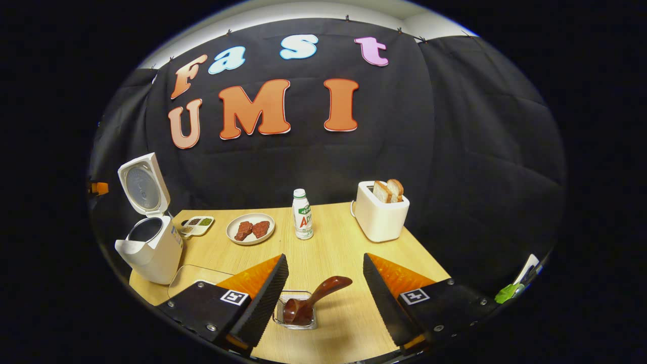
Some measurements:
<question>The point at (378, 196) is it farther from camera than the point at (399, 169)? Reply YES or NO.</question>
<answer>NO.</answer>
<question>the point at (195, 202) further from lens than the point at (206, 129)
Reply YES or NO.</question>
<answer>YES.</answer>
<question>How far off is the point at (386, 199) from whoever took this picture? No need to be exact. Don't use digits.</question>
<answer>Four hundred forty-four millimetres.</answer>
